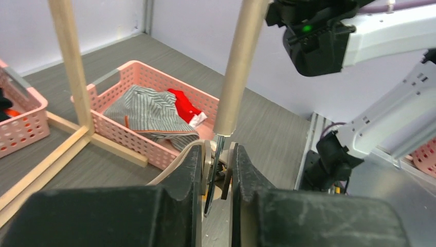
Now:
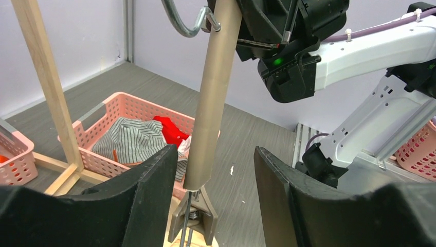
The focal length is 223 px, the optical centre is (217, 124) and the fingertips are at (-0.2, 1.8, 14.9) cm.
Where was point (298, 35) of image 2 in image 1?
[334, 2]
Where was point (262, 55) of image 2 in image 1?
[291, 19]
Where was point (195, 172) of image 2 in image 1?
[226, 120]
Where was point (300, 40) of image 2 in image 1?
[333, 8]
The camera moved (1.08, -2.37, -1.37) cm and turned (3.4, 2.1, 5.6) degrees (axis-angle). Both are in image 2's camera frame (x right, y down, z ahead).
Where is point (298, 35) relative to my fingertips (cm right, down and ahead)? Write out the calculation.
Same point in image 1: (334, 2)
Lens distortion: small
With the camera's turn undone = (334, 2) rotated by (-3.4, -2.1, -5.6) degrees = (309, 11)
Shift in y = 11 − 35 = -24 px
Pixels from centre = 11 − 124 = -113 px
Depth = (focal length × move down − pixels from centre × move ahead) ÷ shift = (223 × (-2.37) − (-113) × (-1.37)) ÷ (-24) = (-528.51 − 154.81) ÷ (-24) = -683.32 ÷ (-24) = 28.5 cm
Right of the camera ≈ 10.5 cm
Down from the camera ≈ -11.5 cm
Offset = (right, down, depth) − fingertips = (10.5, -11.5, 28.5) − (-0.2, 1.8, 14.9) = (10.7, -13.3, 13.6) cm
Would the fingertips close on that exact spot? no
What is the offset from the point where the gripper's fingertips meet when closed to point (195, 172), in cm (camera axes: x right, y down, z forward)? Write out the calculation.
Same point in image 1: (226, 120)
Lens distortion: small
With the camera's turn undone = (226, 120) rotated by (-3.4, -2.1, -5.6) degrees = (218, 133)
Shift in y = 133 − 172 = -39 px
Pixels from centre = 133 − 124 = 9 px
Depth = (focal length × move down − pixels from centre × move ahead) ÷ shift = (223 × (-2.37) − 9 × (-1.37)) ÷ (-39) = (-528.51 − (-12.33)) ÷ (-39) = -516.18 ÷ (-39) = 13.2 cm
Right of the camera = (x − centre x) × depth ÷ focal length = (195 − 217) × 13.2 ÷ 223 = -1.3 cm
Down from the camera = (y − centre y) × depth ÷ focal length = (172 − 124) × 13.2 ÷ 223 = 2.8 cm
Offset = (right, down, depth) − fingertips = (-1.3, 2.8, 13.2) − (-0.2, 1.8, 14.9) = (-1.1, 1.0, -1.7) cm
Would the fingertips close on that exact spot? yes
